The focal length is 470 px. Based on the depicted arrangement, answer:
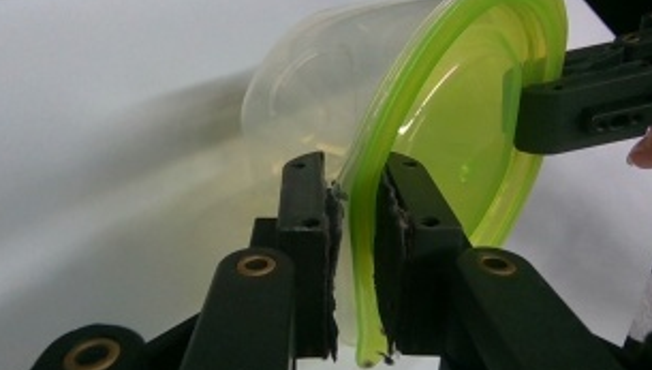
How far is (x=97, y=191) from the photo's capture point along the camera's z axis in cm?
14.6

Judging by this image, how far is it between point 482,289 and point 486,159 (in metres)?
0.102

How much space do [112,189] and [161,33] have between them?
0.244 feet

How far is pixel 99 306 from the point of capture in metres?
0.132

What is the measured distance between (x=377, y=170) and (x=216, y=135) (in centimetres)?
9.6

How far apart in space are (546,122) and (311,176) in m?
0.083

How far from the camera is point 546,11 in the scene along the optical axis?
13.2 cm

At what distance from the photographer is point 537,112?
0.465ft

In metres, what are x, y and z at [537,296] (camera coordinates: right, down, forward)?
(0.029, 0.015, 0.064)

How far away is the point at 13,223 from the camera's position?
0.425 feet

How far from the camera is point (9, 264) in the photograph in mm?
125

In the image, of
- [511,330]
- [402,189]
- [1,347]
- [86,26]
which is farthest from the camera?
[86,26]

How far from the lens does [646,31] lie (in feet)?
0.550

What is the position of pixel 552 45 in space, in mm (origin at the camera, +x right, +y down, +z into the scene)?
(68, -42, 142)

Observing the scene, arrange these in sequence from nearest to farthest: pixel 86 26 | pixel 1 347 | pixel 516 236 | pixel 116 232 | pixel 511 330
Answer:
pixel 511 330
pixel 1 347
pixel 116 232
pixel 86 26
pixel 516 236

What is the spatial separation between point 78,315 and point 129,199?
0.039 meters

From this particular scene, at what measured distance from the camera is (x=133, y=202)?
150 millimetres

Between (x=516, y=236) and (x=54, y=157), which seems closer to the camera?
(x=54, y=157)

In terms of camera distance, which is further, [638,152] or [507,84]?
[638,152]

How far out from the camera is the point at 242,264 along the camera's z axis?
7.1cm

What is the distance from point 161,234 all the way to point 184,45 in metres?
0.084

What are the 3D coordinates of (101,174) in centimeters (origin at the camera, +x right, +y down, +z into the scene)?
(-7.4, -0.4, 14.9)

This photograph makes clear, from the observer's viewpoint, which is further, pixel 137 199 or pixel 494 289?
pixel 137 199
